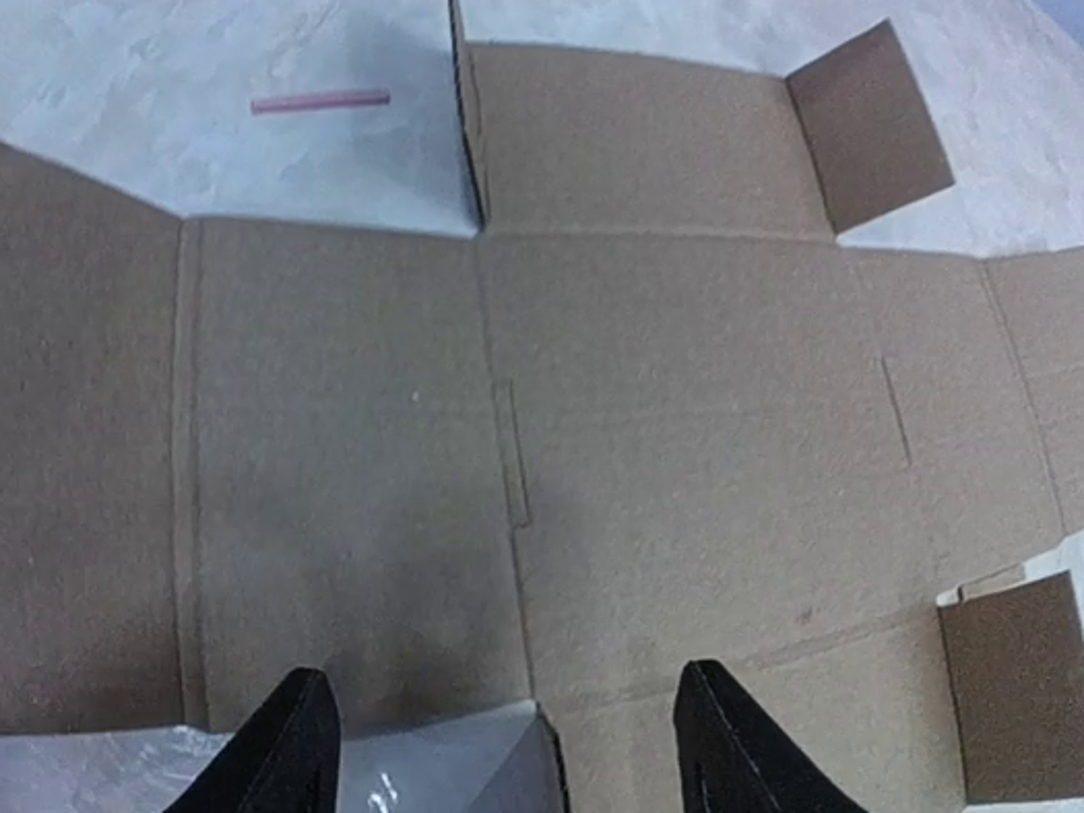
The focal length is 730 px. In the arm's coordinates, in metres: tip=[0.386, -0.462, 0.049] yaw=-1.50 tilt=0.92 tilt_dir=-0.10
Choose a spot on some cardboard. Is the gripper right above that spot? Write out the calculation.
Cardboard: pixel (597, 444)
Spot straight below the gripper: (463, 689)
Gap right in the image: about 0.030 m
Gap up in the image: about 0.051 m
Image right, in the arm's axes = (cos(yaw), sin(yaw)) = (cos(-1.50), sin(-1.50)) = (0.071, -0.997)
Image up, in the arm's axes = (-sin(yaw), cos(yaw)) = (0.997, 0.071)
Move = gap right * image right + gap up * image up = 0.030 * (0.071, -0.997) + 0.051 * (0.997, 0.071) = (0.053, -0.026) m
New position = tip + move = (0.386, -0.462) + (0.053, -0.026) = (0.439, -0.488) m
Length of the move = sqrt(0.053^2 + (-0.026)^2) = 0.059 m
Lined up (within 0.02 m)? 0.059 >= 0.02, so no
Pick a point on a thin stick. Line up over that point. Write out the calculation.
Thin stick: pixel (372, 98)
Spot straight below the gripper: (463, 689)
Gap right in the image: about -0.024 m
Gap up in the image: about 0.139 m
Image right, in the arm's axes = (cos(yaw), sin(yaw)) = (cos(-1.50), sin(-1.50)) = (0.071, -0.997)
Image up, in the arm's axes = (-sin(yaw), cos(yaw)) = (0.997, 0.071)
Move = gap right * image right + gap up * image up = -0.024 * (0.071, -0.997) + 0.139 * (0.997, 0.071) = (0.137, 0.034) m
New position = tip + move = (0.386, -0.462) + (0.137, 0.034) = (0.523, -0.428) m
Length of the move = sqrt(0.137^2 + 0.034^2) = 0.141 m
Lined up before moving (within 0.02 m)? 0.141 >= 0.02, so no
